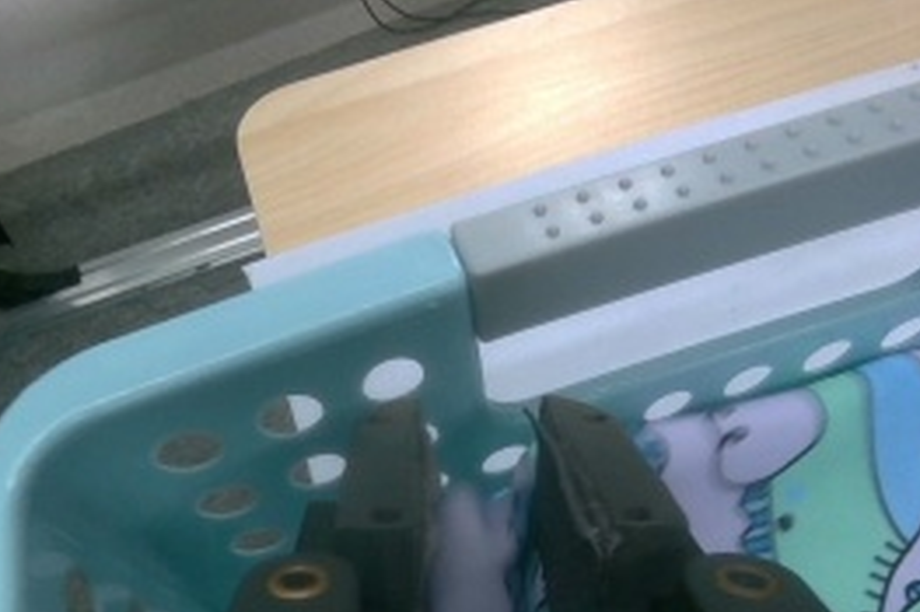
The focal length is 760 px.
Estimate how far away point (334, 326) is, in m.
0.10
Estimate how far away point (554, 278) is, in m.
0.10
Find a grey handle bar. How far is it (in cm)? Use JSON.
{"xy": [746, 197], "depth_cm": 9.9}
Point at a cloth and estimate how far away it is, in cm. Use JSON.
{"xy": [855, 522], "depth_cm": 11.1}
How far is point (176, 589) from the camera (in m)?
0.11
